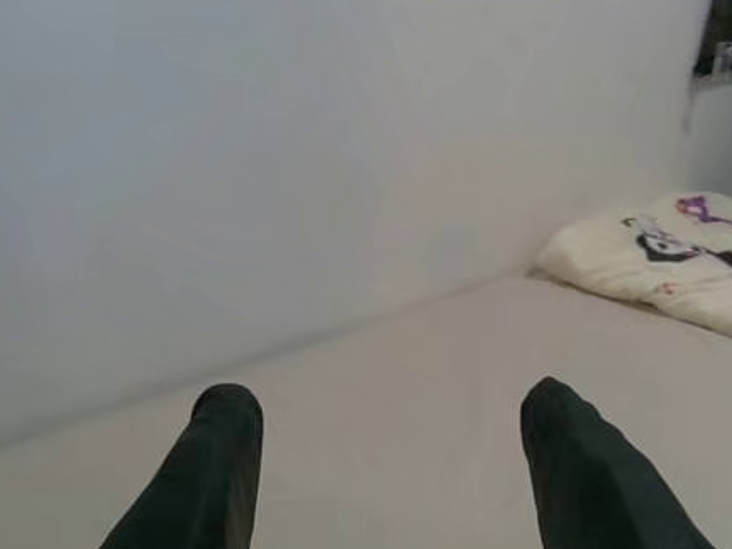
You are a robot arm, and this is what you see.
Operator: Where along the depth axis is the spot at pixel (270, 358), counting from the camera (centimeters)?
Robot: That's 97.6cm.
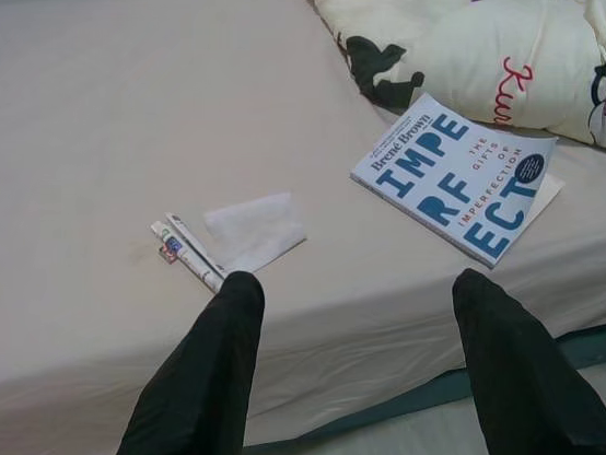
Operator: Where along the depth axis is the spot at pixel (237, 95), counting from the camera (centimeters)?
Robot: That's 64.0cm.
